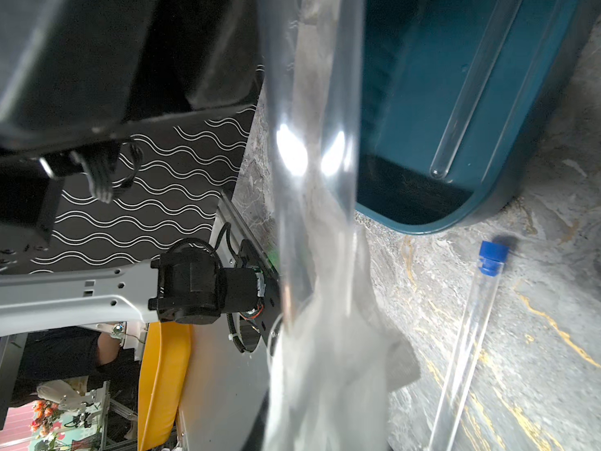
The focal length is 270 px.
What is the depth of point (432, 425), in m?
0.207
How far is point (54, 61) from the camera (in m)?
0.051
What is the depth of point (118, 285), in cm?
31.4
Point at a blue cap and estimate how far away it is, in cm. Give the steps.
Pixel: (493, 253)
Endpoints: (488, 275), (496, 243)
Apparent size = √((496 − 488)² + (275 − 243)²) = 33 px
Real size ≈ 2.0 cm
Distance = focal length × real size ÷ apparent size = 270 × 2.0 ÷ 33 = 16.4 cm
